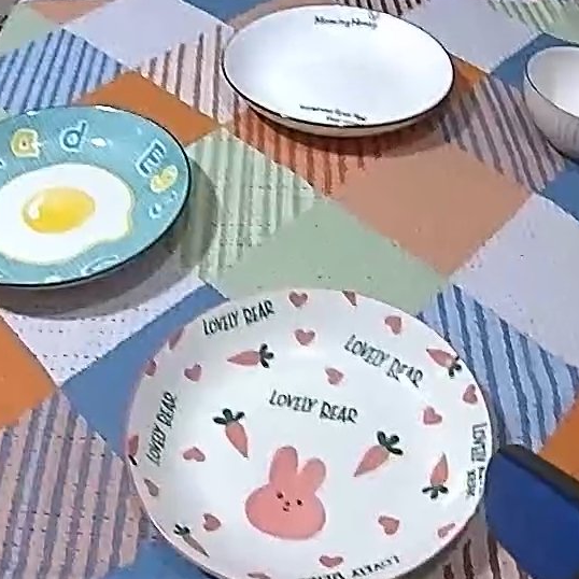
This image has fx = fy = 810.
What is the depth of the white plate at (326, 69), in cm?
70.1
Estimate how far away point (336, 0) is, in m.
0.81
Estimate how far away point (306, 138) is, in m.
0.65
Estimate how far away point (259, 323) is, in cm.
48.5
